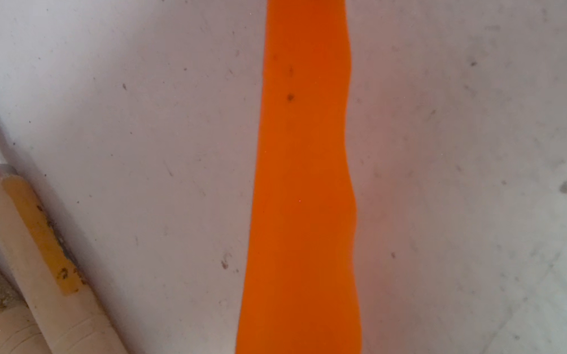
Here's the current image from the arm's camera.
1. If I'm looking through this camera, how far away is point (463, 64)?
9.6 centimeters.
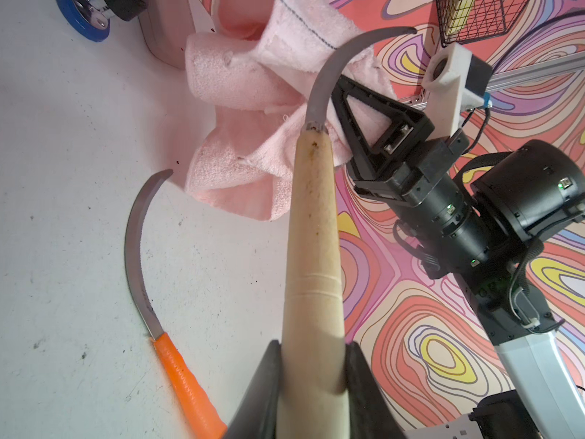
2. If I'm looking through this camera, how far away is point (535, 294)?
21.8 centimeters.
